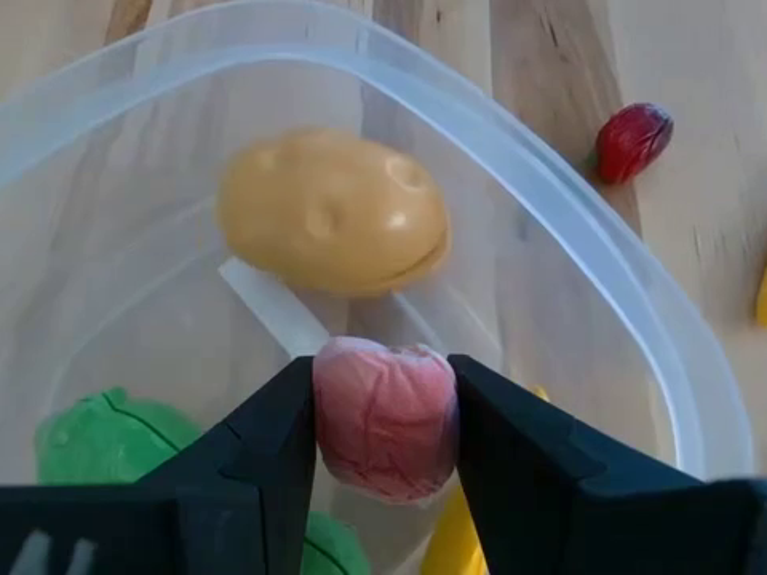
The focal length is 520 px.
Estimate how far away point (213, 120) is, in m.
0.176
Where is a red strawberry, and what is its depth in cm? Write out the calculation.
Location: (633, 138)
Opposite edges: (609, 120), (651, 162)
Size in the image = sqrt((651 - 609)**2 + (162 - 120)**2) = 59 px
True size ~ 1.7 cm
Depth = focal length * true size / size in the image = 520 * 1.7 / 59 = 15.0 cm
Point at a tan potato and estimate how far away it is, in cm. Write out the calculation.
Location: (331, 208)
Opposite edges: (221, 186), (449, 237)
Size in the image = sqrt((449 - 221)**2 + (237 - 186)**2) = 234 px
True size ~ 6.2 cm
Depth = focal length * true size / size in the image = 520 * 6.2 / 234 = 13.8 cm
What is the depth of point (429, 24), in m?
0.190
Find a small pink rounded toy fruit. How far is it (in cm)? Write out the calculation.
Location: (387, 425)
Opposite edges: (385, 347), (385, 499)
Size in the image = 499 - 347 = 152 px
True size ~ 2.7 cm
Depth = focal length * true size / size in the image = 520 * 2.7 / 152 = 9.2 cm
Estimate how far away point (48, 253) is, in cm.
16.0
